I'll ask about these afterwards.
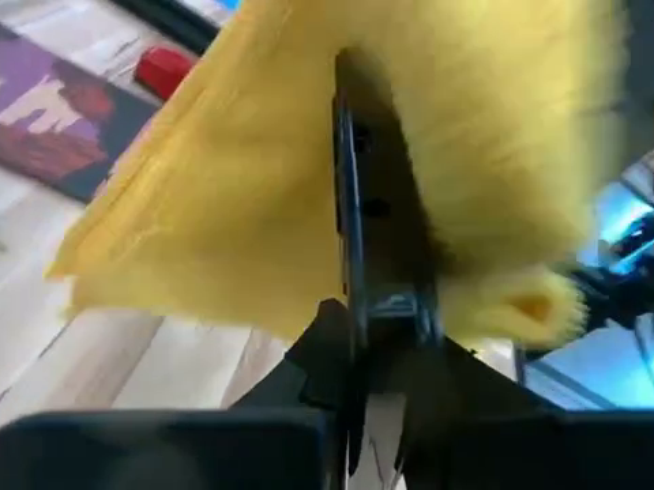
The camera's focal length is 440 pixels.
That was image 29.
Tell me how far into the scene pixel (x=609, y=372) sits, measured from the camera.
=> 228.7 cm
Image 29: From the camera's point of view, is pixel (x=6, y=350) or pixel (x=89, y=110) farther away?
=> pixel (x=89, y=110)
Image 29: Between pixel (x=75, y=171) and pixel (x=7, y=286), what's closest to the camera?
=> pixel (x=7, y=286)
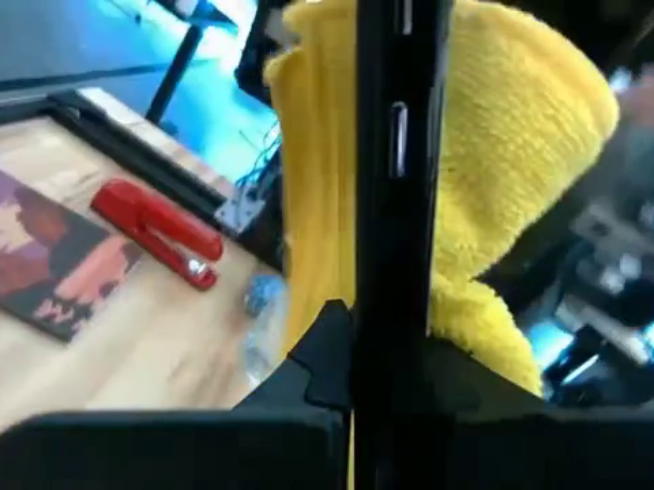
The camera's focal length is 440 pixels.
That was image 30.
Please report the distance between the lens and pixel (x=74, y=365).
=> 40.6 cm
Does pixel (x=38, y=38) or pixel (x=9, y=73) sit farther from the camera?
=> pixel (x=38, y=38)
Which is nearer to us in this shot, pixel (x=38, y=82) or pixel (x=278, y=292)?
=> pixel (x=278, y=292)
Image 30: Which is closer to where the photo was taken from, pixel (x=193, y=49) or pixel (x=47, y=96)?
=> pixel (x=47, y=96)
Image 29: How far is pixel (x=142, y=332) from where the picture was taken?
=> 35.5 cm
